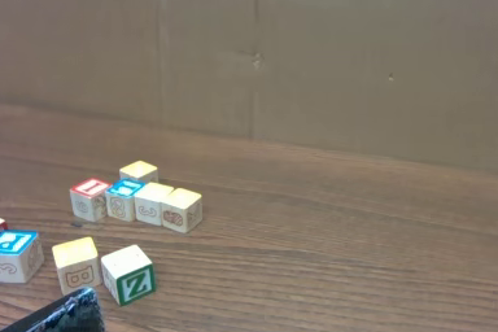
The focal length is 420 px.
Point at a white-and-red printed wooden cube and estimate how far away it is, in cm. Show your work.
Position in the image: (88, 199)
Endpoints: (85, 220), (91, 177)
Apparent size = √((91 − 85)² + (220 − 177)²) = 43 px
Real size ≈ 4.3 cm
Distance from the camera = focal length × real size / apparent size = 420 × 4.3 / 43 = 42.0 cm
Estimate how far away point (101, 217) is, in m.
0.431
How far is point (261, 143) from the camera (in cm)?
63.8
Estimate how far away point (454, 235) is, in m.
0.458
